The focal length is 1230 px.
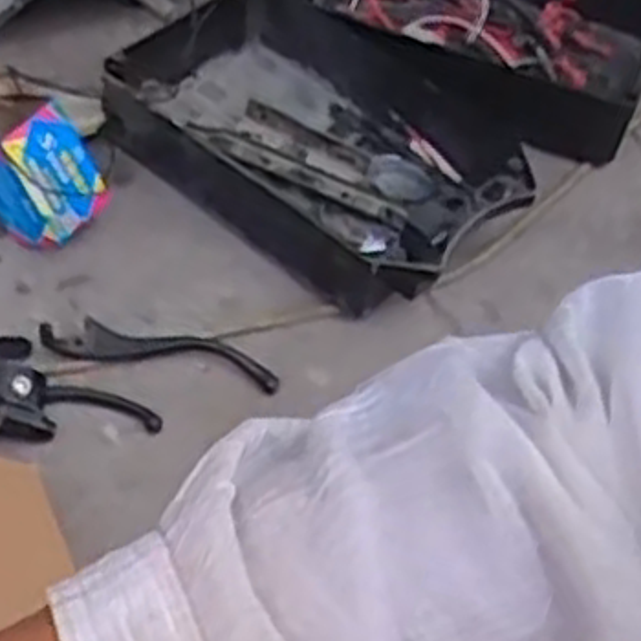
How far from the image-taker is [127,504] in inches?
37.42

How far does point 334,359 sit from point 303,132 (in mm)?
261

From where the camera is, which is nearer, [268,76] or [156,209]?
[156,209]

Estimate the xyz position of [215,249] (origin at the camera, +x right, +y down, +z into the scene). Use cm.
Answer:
(-9.5, -6.3, 111.1)

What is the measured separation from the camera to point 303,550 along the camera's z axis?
298mm

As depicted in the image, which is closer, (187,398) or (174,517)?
(174,517)

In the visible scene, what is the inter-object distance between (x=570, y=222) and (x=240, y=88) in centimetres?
35.1

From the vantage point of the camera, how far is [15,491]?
816 millimetres

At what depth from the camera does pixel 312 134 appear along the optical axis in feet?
3.92

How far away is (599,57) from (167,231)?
53.2cm

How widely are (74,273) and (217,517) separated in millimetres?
804

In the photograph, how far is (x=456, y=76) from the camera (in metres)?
1.17

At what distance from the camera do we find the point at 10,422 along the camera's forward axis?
0.92m

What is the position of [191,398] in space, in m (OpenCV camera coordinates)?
(-0.105, 0.063, 0.999)

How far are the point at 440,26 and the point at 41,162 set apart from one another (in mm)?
489

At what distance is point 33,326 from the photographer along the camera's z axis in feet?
3.30

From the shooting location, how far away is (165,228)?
44.28 inches

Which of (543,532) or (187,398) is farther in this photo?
(187,398)

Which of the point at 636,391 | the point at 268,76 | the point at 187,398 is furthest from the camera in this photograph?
the point at 268,76

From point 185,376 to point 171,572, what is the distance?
717 millimetres

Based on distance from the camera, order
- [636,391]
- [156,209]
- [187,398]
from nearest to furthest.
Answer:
1. [636,391]
2. [187,398]
3. [156,209]

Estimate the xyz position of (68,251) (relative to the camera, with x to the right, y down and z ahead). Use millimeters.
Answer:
(-222, -60, 1085)

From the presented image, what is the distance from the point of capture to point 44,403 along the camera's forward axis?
37.51 inches
